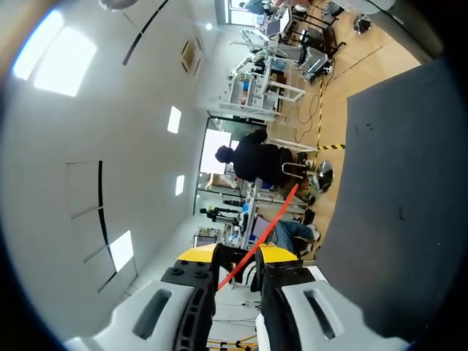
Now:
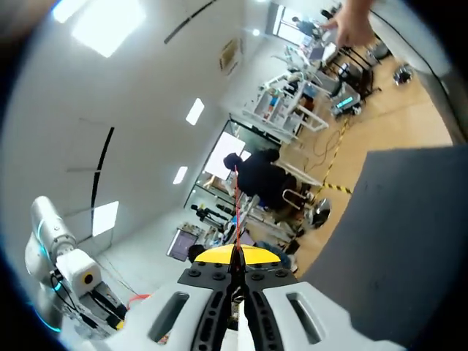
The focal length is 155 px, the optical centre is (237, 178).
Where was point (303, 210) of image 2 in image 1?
[307, 178]
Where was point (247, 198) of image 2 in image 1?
[250, 184]
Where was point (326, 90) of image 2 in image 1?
[293, 59]
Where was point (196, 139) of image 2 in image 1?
[183, 145]
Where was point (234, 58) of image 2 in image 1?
[195, 58]
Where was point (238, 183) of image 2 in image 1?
[236, 173]
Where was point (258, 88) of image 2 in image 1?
[227, 78]
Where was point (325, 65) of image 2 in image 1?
[285, 36]
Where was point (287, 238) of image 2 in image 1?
[301, 209]
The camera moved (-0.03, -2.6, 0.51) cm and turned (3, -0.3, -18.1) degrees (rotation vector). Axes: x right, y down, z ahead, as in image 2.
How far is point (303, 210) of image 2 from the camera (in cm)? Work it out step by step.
Match in image 1: (307, 178)
Lens distortion: too large to triangulate
Depth ≈ 157.3 cm
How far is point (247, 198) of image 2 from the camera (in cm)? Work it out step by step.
Match in image 1: (250, 184)
Lens distortion: small
With the camera's turn undone = (250, 184) rotated by (-3, 0.3, 18.1) degrees = (247, 196)
Parallax in y = 196 - 198 = -2 px, too small to triangulate
Depth ≈ 195.7 cm
